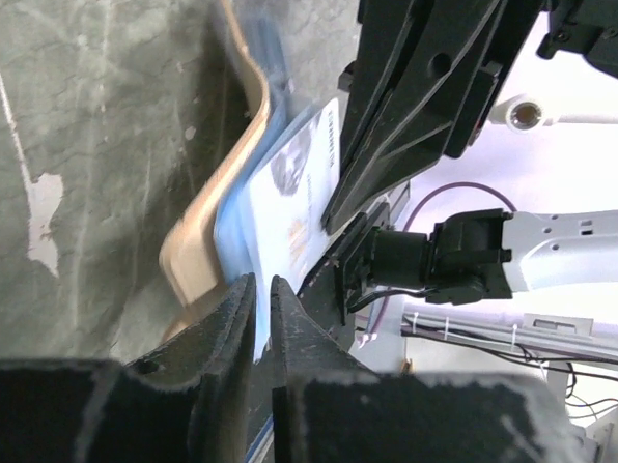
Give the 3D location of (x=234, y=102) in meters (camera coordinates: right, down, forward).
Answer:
(-0.040, -0.069, 0.236)

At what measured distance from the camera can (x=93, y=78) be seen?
150mm

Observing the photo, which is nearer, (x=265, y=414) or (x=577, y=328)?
(x=265, y=414)

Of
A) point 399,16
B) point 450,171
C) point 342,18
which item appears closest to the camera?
point 399,16

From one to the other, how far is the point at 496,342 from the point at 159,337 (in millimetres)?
713

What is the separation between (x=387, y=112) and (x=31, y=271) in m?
0.143

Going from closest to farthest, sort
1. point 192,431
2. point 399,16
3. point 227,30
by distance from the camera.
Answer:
point 192,431 → point 399,16 → point 227,30

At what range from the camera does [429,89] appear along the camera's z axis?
0.589 feet

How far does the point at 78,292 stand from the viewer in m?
0.151

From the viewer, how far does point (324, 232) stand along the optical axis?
202 millimetres

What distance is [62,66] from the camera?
13.8 centimetres

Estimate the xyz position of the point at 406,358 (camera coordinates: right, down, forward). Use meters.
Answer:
(0.196, 0.257, 0.913)

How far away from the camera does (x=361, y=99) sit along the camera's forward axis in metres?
0.189

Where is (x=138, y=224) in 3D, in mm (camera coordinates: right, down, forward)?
(-69, -3, 176)

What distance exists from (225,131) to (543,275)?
0.323 meters

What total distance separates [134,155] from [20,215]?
0.172 feet

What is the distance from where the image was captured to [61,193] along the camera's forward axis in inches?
5.56

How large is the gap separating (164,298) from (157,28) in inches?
4.48

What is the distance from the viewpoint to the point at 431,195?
763mm

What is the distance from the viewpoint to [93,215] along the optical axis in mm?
155

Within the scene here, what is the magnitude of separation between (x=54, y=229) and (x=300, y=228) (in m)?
0.088

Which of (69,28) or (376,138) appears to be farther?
(376,138)
